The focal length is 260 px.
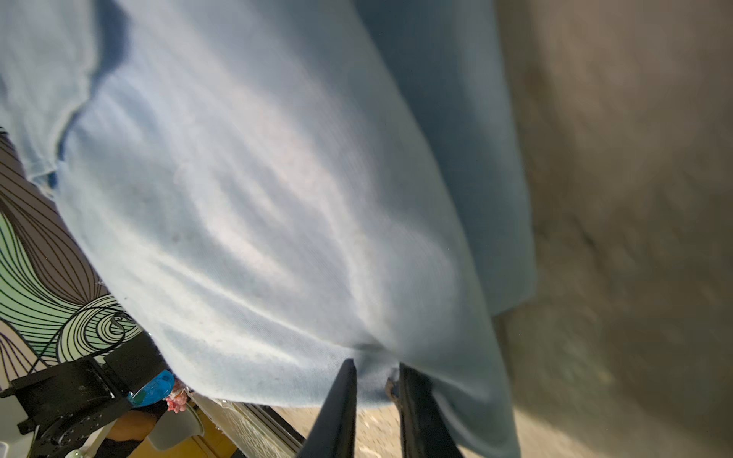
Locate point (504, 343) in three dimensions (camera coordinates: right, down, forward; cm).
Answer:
(3.6, 3.1, 7.2)

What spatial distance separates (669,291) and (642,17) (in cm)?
4.3

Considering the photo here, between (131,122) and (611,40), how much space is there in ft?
0.34

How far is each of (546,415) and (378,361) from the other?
0.05 meters

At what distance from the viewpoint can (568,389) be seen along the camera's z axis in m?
0.07

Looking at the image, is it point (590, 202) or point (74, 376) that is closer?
point (590, 202)

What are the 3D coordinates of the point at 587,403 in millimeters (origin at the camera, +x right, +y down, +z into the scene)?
(55, 43, 67)

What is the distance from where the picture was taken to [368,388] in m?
0.10

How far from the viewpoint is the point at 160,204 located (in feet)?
0.25

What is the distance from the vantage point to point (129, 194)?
0.08 m

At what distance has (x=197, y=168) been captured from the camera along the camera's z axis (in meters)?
0.06

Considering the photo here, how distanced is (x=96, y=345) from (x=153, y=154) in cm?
75.9

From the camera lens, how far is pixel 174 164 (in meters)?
0.07

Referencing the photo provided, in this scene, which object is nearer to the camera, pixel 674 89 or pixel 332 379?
pixel 674 89

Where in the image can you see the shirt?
[258,199]

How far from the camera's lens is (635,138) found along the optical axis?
0.04 metres

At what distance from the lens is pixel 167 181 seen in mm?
71

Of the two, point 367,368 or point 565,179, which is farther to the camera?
point 367,368
